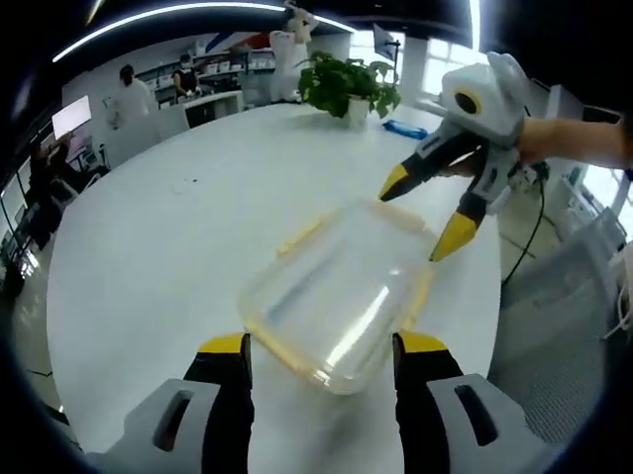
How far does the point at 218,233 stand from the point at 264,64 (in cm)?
527.2

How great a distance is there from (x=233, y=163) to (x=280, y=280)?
364mm

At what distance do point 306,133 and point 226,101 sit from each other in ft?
9.502

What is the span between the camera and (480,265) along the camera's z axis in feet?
0.811

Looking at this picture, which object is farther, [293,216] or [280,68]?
[280,68]

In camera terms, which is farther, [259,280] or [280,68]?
[280,68]

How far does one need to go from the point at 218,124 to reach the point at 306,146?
0.565m

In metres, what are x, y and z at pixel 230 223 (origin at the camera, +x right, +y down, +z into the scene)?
(-0.129, -0.021, 0.297)

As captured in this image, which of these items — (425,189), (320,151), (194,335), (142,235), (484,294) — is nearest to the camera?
(194,335)

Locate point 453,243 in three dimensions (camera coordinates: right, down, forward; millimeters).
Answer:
(113, 6, 148)

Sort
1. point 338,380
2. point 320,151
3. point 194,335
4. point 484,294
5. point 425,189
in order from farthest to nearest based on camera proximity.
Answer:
point 320,151 > point 425,189 > point 484,294 > point 194,335 > point 338,380

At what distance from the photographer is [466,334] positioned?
0.576 ft

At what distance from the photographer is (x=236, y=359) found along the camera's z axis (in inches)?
3.00

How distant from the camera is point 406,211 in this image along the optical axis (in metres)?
0.331

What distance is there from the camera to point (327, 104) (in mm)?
636

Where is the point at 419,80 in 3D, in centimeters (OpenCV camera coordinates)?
(223.3, -345.2, 325.1)

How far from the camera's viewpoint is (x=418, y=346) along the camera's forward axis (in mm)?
82

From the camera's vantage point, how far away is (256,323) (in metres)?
0.170

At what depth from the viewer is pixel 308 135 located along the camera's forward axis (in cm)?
59.8

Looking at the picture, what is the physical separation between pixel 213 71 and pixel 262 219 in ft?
16.958

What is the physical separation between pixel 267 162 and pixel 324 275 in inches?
13.14

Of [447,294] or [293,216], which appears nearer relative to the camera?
[447,294]

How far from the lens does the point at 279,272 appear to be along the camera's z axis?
21.1 centimetres
